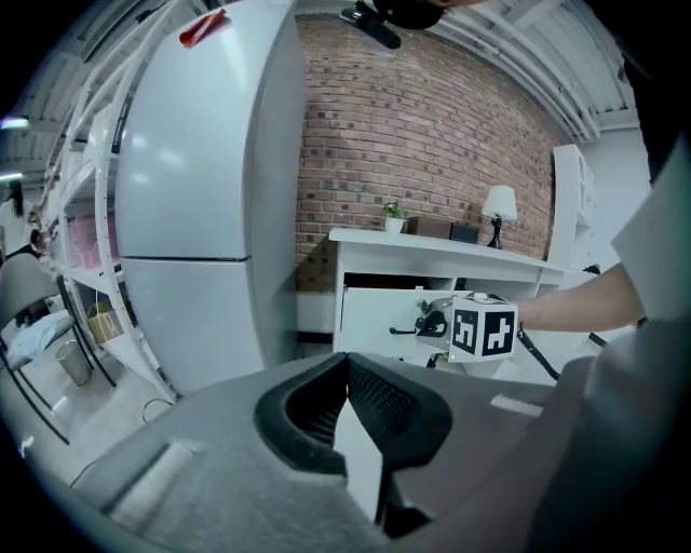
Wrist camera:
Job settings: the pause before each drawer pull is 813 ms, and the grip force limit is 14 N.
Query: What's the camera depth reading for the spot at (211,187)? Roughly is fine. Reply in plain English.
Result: 25cm, roughly.
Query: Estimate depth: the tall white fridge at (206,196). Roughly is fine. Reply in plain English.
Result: The tall white fridge at (206,196) sits about 25cm away.
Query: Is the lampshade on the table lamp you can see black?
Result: No, the lampshade is white.
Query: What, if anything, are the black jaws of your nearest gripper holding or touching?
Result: No object, as far as can be seen
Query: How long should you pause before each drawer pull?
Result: You should pause for 813 ms before each drawer pull.
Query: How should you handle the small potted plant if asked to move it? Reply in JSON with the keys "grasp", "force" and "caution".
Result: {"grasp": "around the sides of the pot", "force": "gentle", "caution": "keep it upright and avoid crushing the leaves"}
